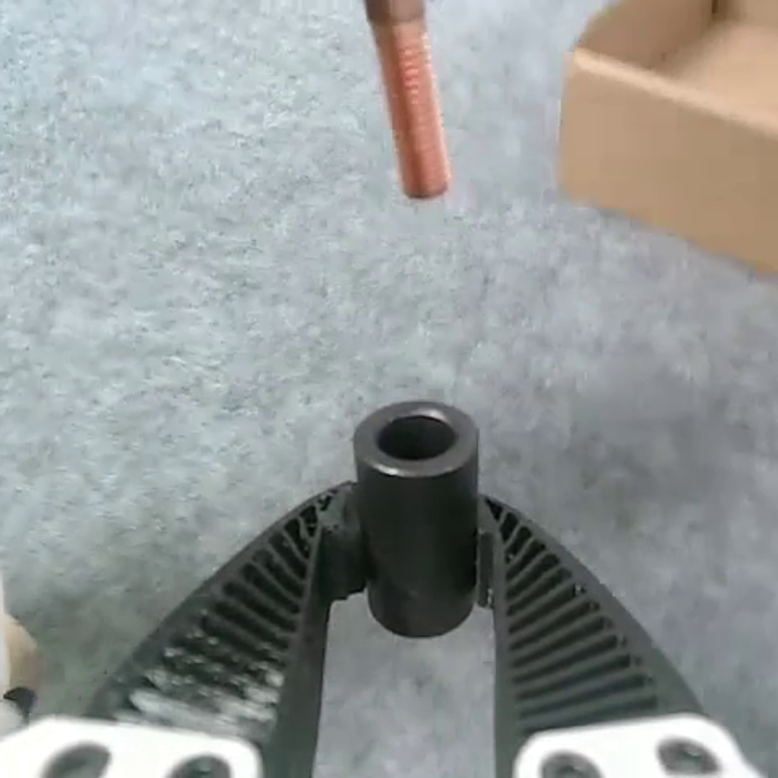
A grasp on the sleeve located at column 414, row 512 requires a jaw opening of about 0.02 meters.
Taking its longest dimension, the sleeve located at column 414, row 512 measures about 0.04 meters.
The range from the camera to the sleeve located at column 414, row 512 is 0.11 meters.
